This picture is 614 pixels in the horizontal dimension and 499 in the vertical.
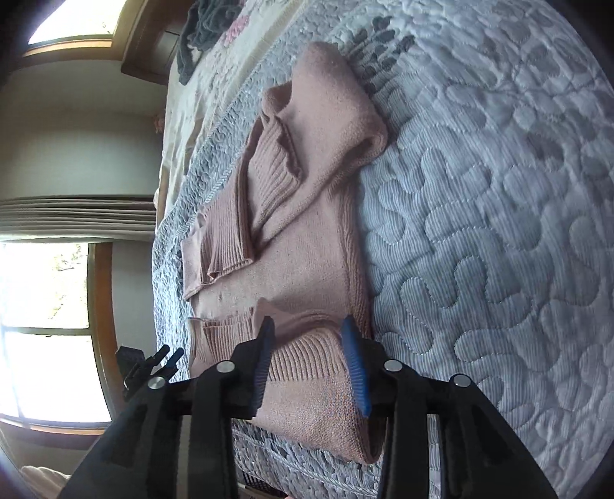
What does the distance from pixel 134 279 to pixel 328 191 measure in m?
1.605

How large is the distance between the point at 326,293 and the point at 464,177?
0.124 metres

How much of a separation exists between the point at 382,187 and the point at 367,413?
127 millimetres

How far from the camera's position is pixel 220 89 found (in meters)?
0.487

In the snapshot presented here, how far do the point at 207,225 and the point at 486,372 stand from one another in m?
0.432

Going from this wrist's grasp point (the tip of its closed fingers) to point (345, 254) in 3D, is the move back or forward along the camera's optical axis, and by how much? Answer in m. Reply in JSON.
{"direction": "forward", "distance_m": 0.027}

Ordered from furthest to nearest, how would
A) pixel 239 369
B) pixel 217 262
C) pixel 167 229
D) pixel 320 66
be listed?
pixel 167 229 > pixel 217 262 > pixel 320 66 > pixel 239 369

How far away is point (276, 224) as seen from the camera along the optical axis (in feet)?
0.795

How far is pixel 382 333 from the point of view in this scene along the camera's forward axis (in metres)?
0.139

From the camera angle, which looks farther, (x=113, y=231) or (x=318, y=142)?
(x=113, y=231)

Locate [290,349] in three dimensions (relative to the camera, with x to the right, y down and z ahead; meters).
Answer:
(-0.012, 0.063, 0.161)

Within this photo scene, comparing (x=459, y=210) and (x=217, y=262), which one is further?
(x=217, y=262)

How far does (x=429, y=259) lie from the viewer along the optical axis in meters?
0.114

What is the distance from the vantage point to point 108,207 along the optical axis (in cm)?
112.6

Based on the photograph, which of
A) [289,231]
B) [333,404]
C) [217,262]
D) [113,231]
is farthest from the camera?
[113,231]

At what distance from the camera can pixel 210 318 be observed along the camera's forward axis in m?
0.395

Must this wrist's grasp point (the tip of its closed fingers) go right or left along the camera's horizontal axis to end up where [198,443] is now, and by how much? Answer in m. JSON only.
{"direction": "left", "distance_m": 0.030}

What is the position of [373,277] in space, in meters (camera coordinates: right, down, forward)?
(0.042, 0.010, 0.148)

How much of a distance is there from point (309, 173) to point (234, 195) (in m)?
0.133

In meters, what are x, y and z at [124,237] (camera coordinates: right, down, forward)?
(-1.176, -0.156, 1.179)

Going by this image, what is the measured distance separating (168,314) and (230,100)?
0.717 metres

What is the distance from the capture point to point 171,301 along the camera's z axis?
0.697 metres

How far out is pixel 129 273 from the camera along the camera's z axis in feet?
4.093

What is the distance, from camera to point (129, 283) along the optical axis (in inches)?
48.73

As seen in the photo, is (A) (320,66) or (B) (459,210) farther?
(A) (320,66)

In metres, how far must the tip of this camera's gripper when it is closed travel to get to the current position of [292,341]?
0.040

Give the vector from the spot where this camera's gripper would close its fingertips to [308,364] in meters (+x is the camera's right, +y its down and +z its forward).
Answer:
(-0.001, 0.034, 0.022)
